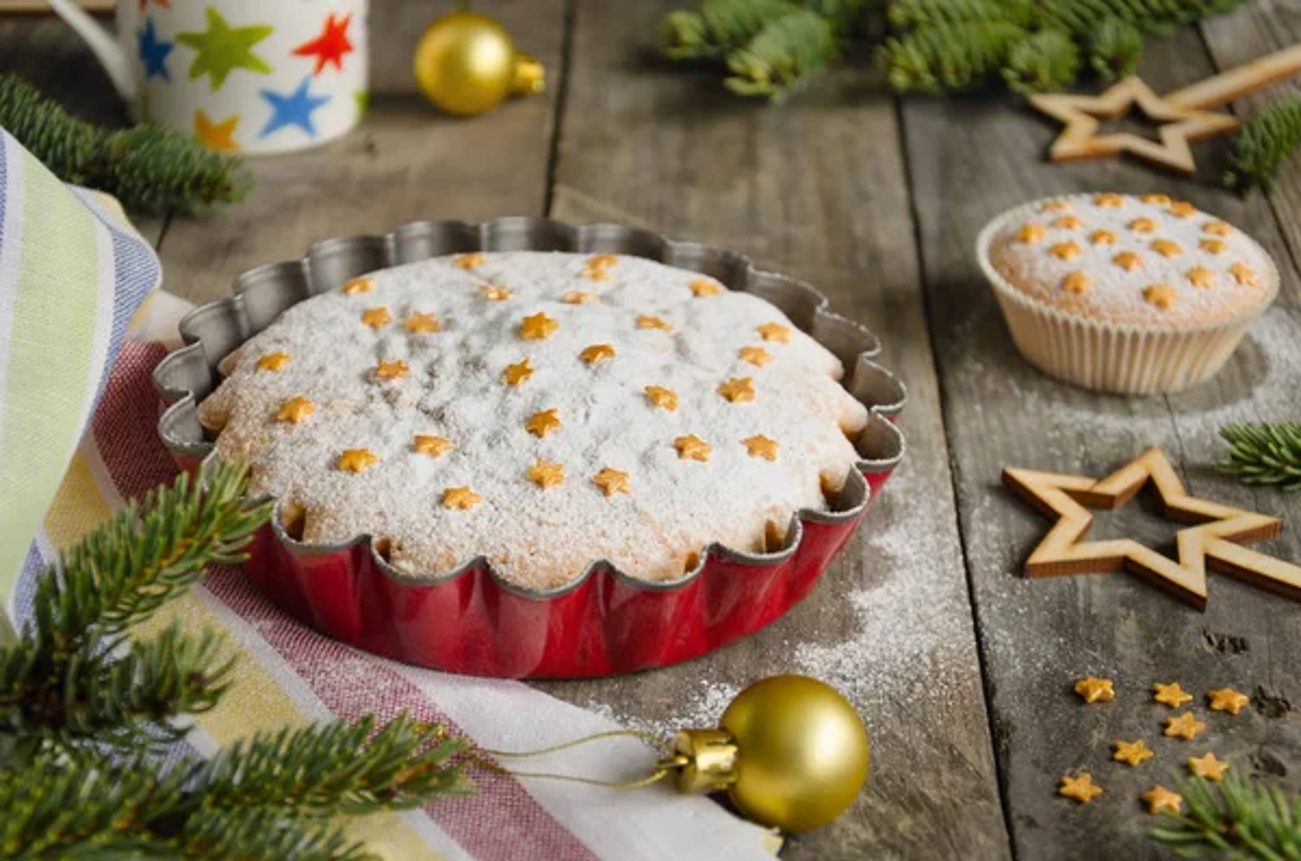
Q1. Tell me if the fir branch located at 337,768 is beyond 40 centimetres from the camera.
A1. yes

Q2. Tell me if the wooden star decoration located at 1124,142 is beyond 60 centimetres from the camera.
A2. yes

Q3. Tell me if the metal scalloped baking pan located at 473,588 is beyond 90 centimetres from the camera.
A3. no

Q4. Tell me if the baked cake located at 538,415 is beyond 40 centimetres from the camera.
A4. yes

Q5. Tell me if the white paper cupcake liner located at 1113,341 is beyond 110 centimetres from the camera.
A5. no

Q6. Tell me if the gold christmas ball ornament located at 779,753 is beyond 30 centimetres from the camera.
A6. yes

